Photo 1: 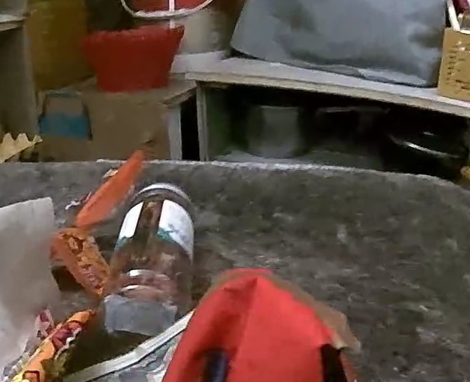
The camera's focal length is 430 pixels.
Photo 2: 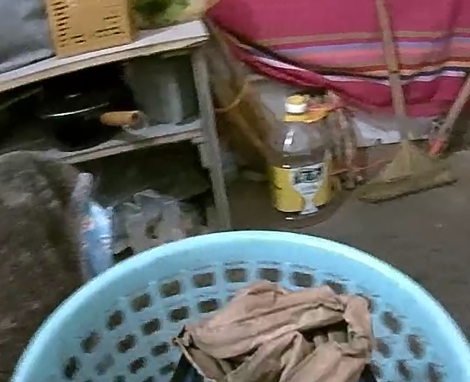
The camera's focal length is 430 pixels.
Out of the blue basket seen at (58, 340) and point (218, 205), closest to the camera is the blue basket seen at (58, 340).
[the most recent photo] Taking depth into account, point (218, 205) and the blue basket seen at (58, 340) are 0.687 meters apart.
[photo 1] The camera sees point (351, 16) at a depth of 0.786 meters.
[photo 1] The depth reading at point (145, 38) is 0.826 meters.
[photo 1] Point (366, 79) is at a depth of 0.816 meters.
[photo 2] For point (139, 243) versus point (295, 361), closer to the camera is point (295, 361).
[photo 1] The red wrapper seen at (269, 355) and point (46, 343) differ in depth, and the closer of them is the red wrapper seen at (269, 355).
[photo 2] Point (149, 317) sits 0.288 meters from the camera.
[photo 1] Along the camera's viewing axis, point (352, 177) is 0.476 meters out.
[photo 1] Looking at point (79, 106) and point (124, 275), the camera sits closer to point (124, 275).
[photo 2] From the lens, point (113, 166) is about 1.021 meters away.
